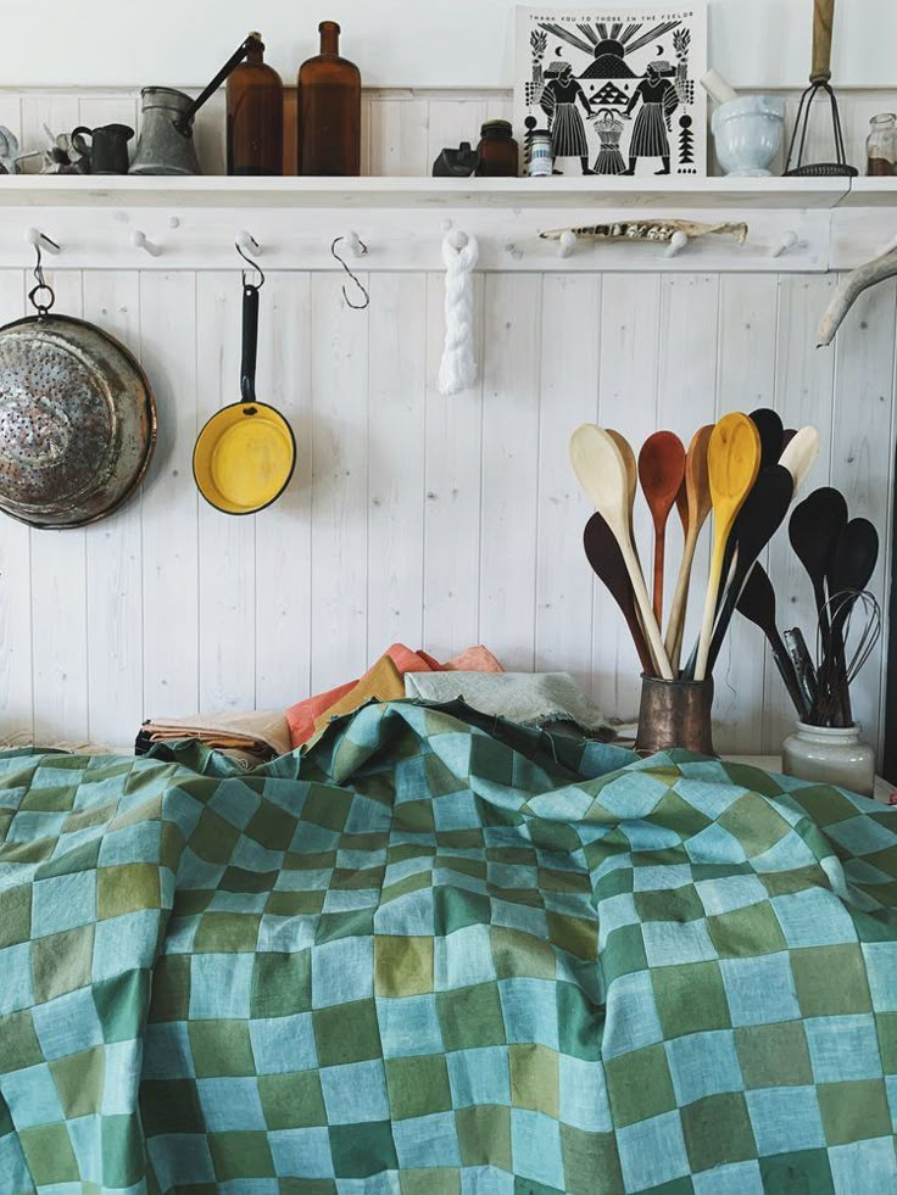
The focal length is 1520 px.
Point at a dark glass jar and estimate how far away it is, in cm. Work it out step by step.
Position in the image: (329, 110)
Opposite edges: (329, 21), (329, 174)
Size in the image = 174 - 21 = 153 px
Actual size ≈ 17.3 cm
Distance from the camera = focal length * actual size / size in the image = 1520 * 17.3 / 153 = 171.9 cm
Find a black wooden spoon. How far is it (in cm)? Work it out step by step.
Position in the image: (616, 580)
Opposite edges: (591, 517), (652, 675)
Size in the image = sqrt((652 - 591)^2 + (675 - 517)^2) = 169 px
Actual size ≈ 18.0 cm
Distance from the camera = focal length * actual size / size in the image = 1520 * 18.0 / 169 = 161.9 cm
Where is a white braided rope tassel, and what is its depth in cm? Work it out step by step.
Position in the image: (458, 314)
Opposite edges: (456, 394), (460, 235)
Size in the image = sqrt((460 - 456)^2 + (394 - 235)^2) = 159 px
Actual size ≈ 17.7 cm
Distance from the camera = focal length * actual size / size in the image = 1520 * 17.7 / 159 = 169.2 cm
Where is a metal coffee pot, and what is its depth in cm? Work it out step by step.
Position in the image: (176, 123)
Opposite edges: (139, 173), (250, 35)
Size in the image = sqrt((250 - 139)^2 + (173 - 35)^2) = 177 px
Actual size ≈ 19.8 cm
Distance from the camera = focal length * actual size / size in the image = 1520 * 19.8 / 177 = 170.0 cm
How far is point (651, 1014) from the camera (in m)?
1.167
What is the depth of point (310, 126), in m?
1.705
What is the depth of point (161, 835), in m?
1.246
